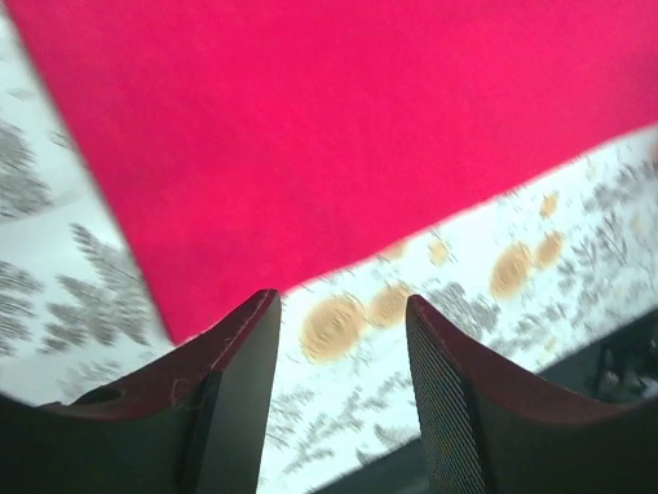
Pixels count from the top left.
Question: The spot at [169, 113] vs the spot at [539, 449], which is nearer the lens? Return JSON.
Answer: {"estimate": "spot at [539, 449]"}

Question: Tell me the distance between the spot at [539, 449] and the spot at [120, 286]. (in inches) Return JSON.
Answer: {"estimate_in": 7.5}

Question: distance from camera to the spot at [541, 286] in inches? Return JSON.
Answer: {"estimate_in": 14.9}

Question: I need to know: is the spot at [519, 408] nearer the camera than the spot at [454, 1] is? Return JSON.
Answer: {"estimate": true}

